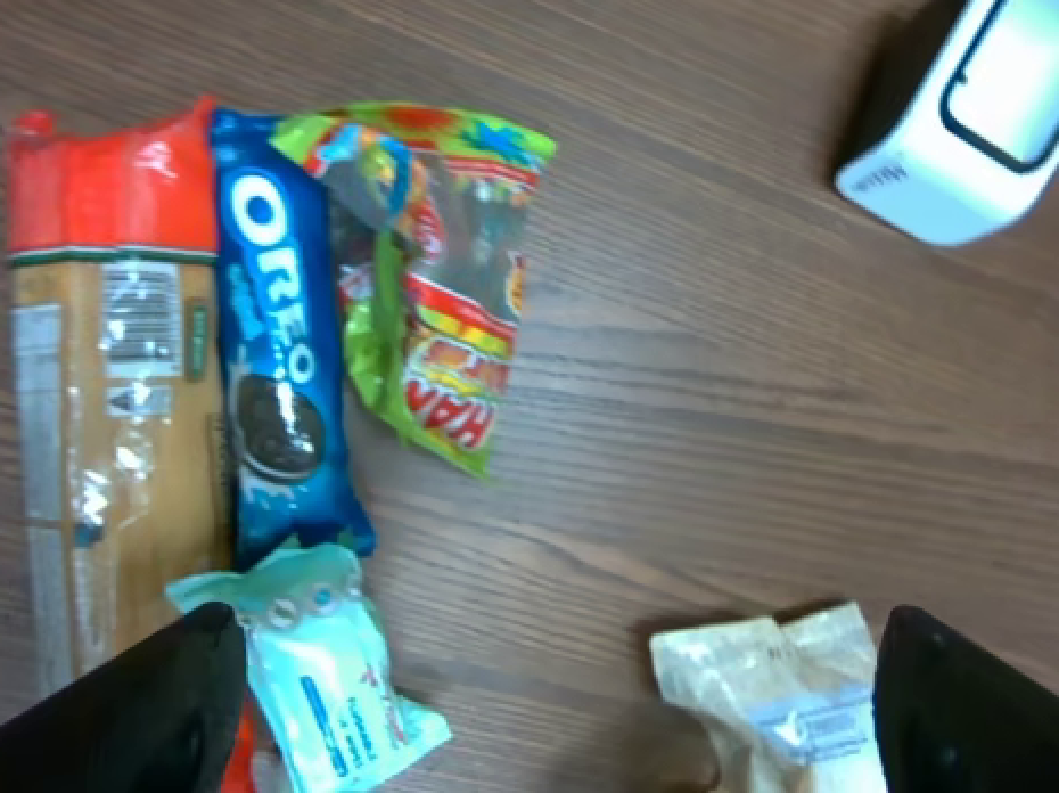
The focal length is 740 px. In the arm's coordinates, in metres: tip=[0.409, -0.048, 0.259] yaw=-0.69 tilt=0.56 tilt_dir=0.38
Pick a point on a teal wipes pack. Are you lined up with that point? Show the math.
Teal wipes pack: pixel (349, 732)
Spot straight below the gripper: (382, 469)
Error right in the image ≈ -0.015 m
Error up in the image ≈ -0.104 m
Image right, in the arm's axes = (cos(yaw), sin(yaw)) = (cos(-0.69), sin(-0.69)) = (0.771, -0.637)
Image up, in the arm's axes = (-sin(yaw), cos(yaw)) = (0.637, 0.771)
Move = error right · image right + error up · image up = -0.015 · (0.771, -0.637) + (-0.104) · (0.637, 0.771) = (-0.078, -0.071) m
New position = tip + move = (0.409, -0.048) + (-0.078, -0.071) = (0.331, -0.119) m
Distance to move = √((-0.078)² + (-0.071)²) = 0.105 m
Lined up (within 0.02 m)? 0.105 ≥ 0.02, so no
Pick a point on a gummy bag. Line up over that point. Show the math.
Gummy bag: pixel (429, 169)
Spot straight below the gripper: (382, 469)
Error right in the image ≈ 0.010 m
Error up in the image ≈ 0.123 m
Image right, in the arm's axes = (cos(yaw), sin(yaw)) = (cos(-0.69), sin(-0.69)) = (0.771, -0.637)
Image up, in the arm's axes = (-sin(yaw), cos(yaw)) = (0.637, 0.771)
Move = error right · image right + error up · image up = 0.010 · (0.771, -0.637) + 0.123 · (0.637, 0.771) = (0.086, 0.088) m
New position = tip + move = (0.409, -0.048) + (0.086, 0.088) = (0.495, 0.040) m
Distance to move = √(0.086² + 0.088²) = 0.123 m
Lined up before the move (within 0.02 m)? 0.123 ≥ 0.02, so no
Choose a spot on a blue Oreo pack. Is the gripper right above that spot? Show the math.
Blue Oreo pack: pixel (272, 270)
Spot straight below the gripper: (382, 469)
Error right in the image ≈ -0.049 m
Error up in the image ≈ 0.085 m
Image right, in the arm's axes = (cos(yaw), sin(yaw)) = (cos(-0.69), sin(-0.69)) = (0.771, -0.637)
Image up, in the arm's axes = (-sin(yaw), cos(yaw)) = (0.637, 0.771)
Move = error right · image right + error up · image up = -0.049 · (0.771, -0.637) + 0.085 · (0.637, 0.771) = (0.016, 0.097) m
New position = tip + move = (0.409, -0.048) + (0.016, 0.097) = (0.425, 0.049) m
Distance to move = √(0.016² + 0.097²) = 0.098 m
Lined up (within 0.02 m)? 0.098 ≥ 0.02, so no
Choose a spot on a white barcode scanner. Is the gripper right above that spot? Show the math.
White barcode scanner: pixel (1000, 62)
Spot straight below the gripper: (382, 469)
Error right in the image ≈ 0.286 m
Error up in the image ≈ 0.203 m
Image right, in the arm's axes = (cos(yaw), sin(yaw)) = (cos(-0.69), sin(-0.69)) = (0.771, -0.637)
Image up, in the arm's axes = (-sin(yaw), cos(yaw)) = (0.637, 0.771)
Move = error right · image right + error up · image up = 0.286 · (0.771, -0.637) + 0.203 · (0.637, 0.771) = (0.350, -0.026) m
New position = tip + move = (0.409, -0.048) + (0.350, -0.026) = (0.759, -0.074) m
Distance to move = √(0.350² + (-0.026)²) = 0.351 m
Lined up (within 0.02 m)? 0.351 ≥ 0.02, so no
